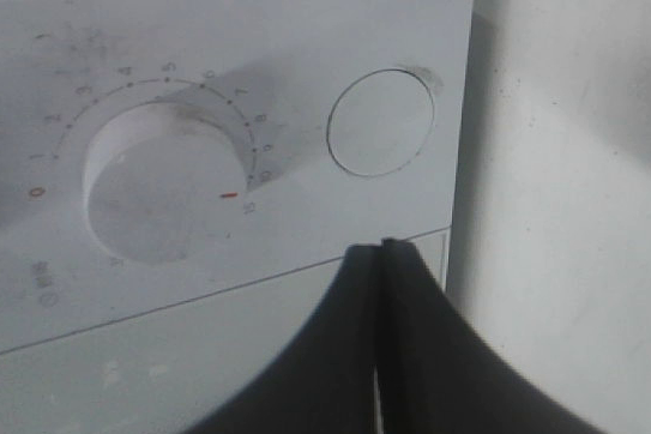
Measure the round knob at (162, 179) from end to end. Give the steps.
True size ≈ 3.9 cm
Endpoints: (150, 105), (176, 260)
Size in the image = √((176 − 150)² + (260 − 105)²) = 157 px
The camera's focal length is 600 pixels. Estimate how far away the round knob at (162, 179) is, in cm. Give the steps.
Depth = focal length × true size / size in the image = 600 × 3.9 / 157 = 14.9 cm
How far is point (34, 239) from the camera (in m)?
0.15
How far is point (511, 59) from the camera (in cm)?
18.9
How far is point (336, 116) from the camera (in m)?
0.17
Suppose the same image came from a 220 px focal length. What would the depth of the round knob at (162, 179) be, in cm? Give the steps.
Depth = focal length × true size / size in the image = 220 × 3.9 / 157 = 5.5 cm
